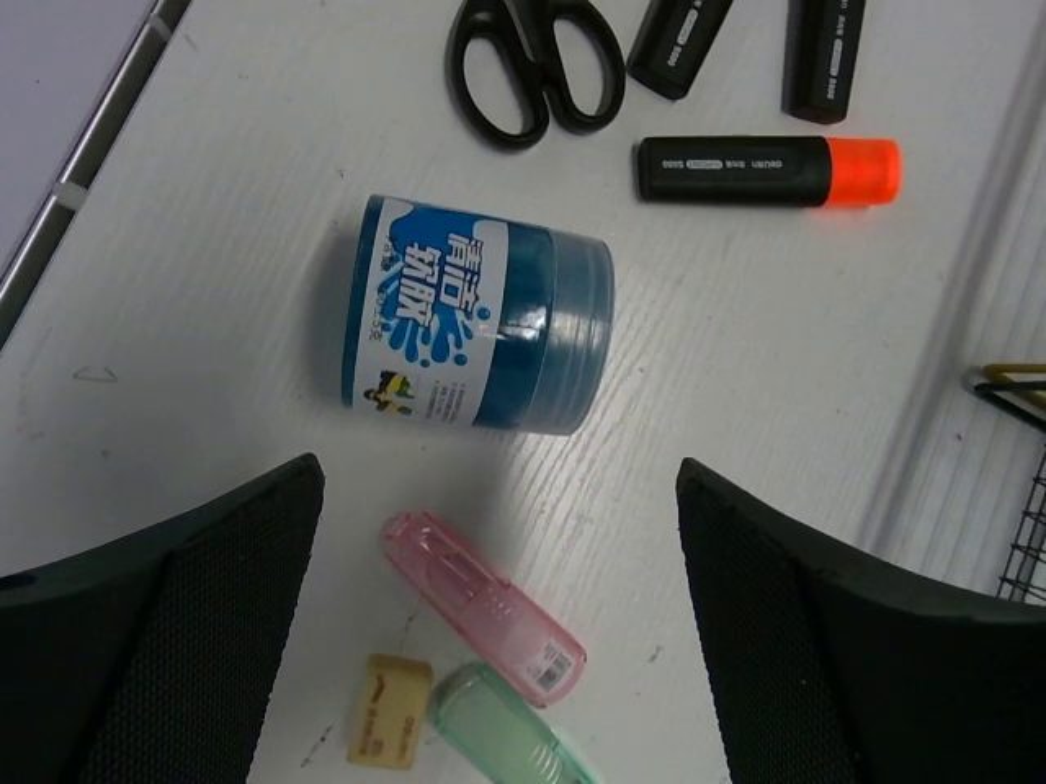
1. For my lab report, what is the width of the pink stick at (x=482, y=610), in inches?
0.9in
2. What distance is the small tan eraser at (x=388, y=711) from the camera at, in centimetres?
21.1cm
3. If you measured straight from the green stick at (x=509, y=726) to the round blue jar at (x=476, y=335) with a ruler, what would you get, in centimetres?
14.0cm
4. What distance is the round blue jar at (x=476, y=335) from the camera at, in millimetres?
170mm
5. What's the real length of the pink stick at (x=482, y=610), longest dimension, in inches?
3.4in
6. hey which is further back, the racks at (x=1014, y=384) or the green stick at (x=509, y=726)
the racks
